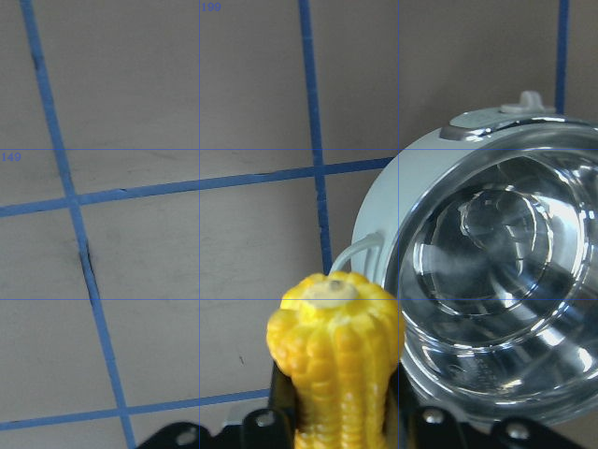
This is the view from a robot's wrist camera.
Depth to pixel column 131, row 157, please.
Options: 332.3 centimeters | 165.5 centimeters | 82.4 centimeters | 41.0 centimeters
41.0 centimeters
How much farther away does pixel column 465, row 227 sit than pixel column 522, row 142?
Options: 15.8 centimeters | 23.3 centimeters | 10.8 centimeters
10.8 centimeters
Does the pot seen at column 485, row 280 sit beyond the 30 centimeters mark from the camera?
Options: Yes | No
Yes
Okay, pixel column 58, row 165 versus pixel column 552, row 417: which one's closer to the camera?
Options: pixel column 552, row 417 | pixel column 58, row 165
pixel column 552, row 417
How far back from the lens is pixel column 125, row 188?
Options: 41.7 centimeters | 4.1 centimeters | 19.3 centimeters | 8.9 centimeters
41.7 centimeters
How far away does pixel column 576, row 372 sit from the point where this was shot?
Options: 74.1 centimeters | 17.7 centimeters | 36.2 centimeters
36.2 centimeters
